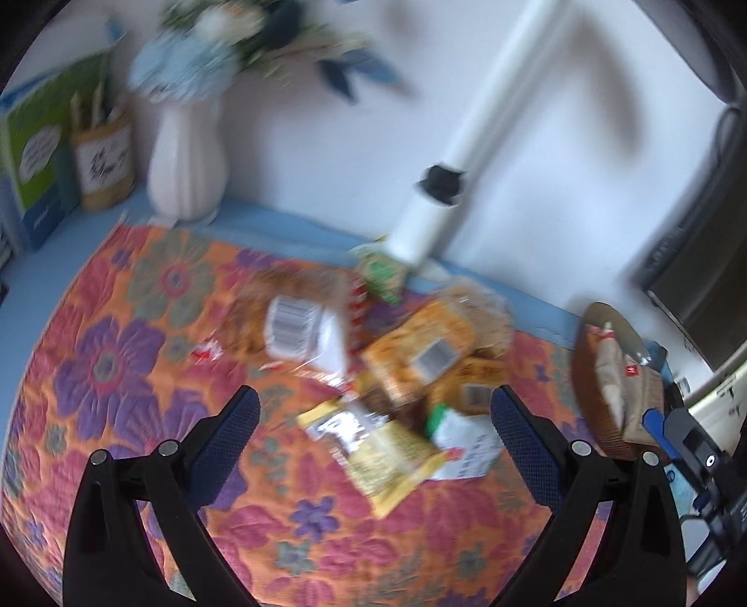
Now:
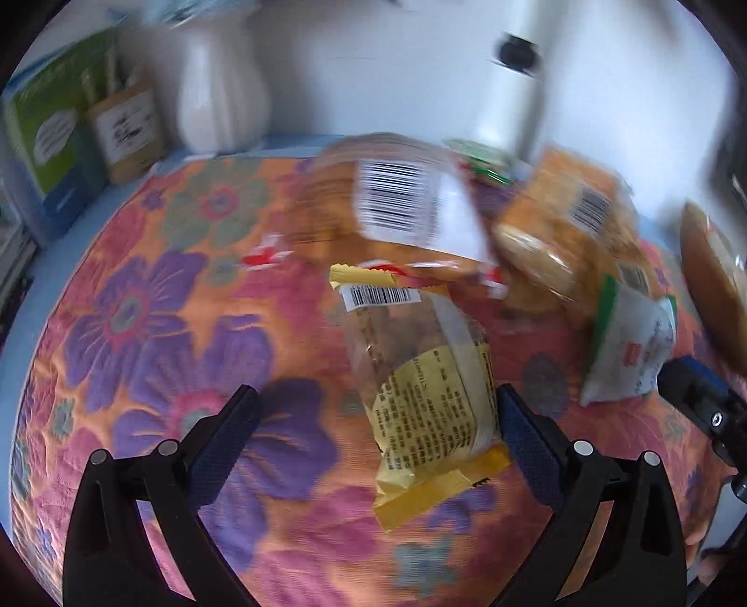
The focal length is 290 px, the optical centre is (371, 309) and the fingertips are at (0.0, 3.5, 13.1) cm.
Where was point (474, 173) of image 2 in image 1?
[365, 295]
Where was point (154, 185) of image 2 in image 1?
[122, 239]
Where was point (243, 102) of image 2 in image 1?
[203, 176]
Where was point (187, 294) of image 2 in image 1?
[152, 365]
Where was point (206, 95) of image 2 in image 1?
[172, 164]
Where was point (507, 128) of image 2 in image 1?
[416, 244]
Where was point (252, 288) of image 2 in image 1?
[196, 370]
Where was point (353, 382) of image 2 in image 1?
[260, 444]
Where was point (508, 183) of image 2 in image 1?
[396, 303]
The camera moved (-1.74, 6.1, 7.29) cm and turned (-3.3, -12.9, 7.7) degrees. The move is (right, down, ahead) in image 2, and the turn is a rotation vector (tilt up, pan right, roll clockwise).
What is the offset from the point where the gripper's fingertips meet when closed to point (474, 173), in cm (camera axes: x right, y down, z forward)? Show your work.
Match in image 1: (365, 295)
Lens distortion: too large to triangulate
Depth by eye ~ 17.5 cm
Right of the camera ~ 7.1 cm
Down from the camera ~ -9.4 cm
Offset = (right, down, depth) - fingertips = (7.1, -9.4, 17.5) - (0.0, 3.5, 13.1) = (7.1, -12.9, 4.4) cm
Is that point where the fingertips would close? no
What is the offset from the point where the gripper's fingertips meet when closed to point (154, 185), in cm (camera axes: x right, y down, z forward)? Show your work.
Match in image 1: (122, 239)
Lens distortion: too large to triangulate
Depth by eye ~ 19.7 cm
Right of the camera ~ -20.4 cm
Down from the camera ~ -11.7 cm
Offset = (right, down, depth) - fingertips = (-20.4, -11.7, 19.7) - (0.0, 3.5, 13.1) = (-20.4, -15.2, 6.6) cm
Is that point where the fingertips would close? no
